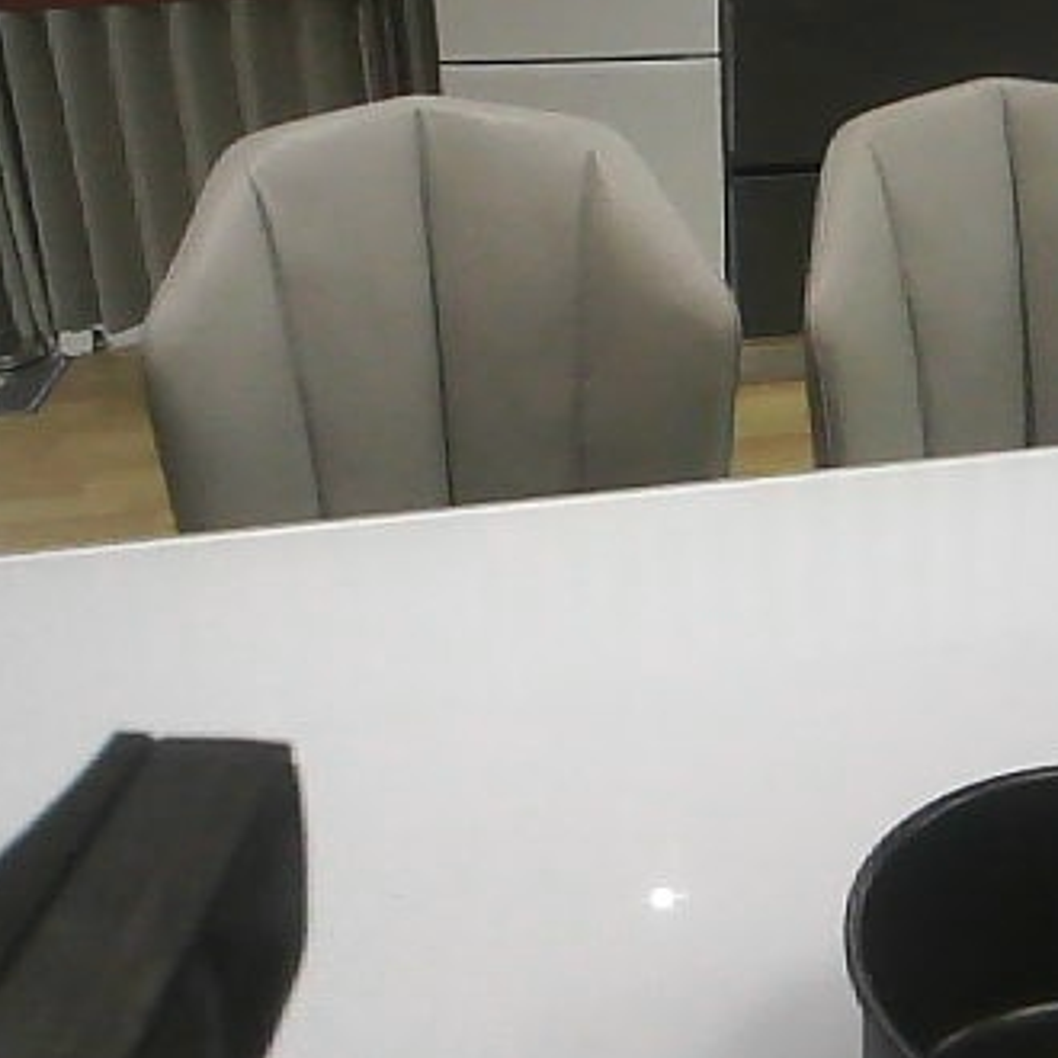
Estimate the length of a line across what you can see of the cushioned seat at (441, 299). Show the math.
Real size ≈ 41.7 cm
Endpoints: (146, 332), (710, 271)
Size in the image = √((710 - 146)² + (332 - 271)²) = 567 px
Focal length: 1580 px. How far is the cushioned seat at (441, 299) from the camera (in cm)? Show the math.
Depth = focal length · real size / size in the image = 1580 · 41.7 / 567 = 116.2 cm
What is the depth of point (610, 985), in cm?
52.8
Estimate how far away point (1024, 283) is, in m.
1.37
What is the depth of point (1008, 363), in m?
1.38
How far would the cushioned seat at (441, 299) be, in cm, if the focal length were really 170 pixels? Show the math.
Depth = focal length · real size / size in the image = 170 · 41.7 / 567 = 12.5 cm
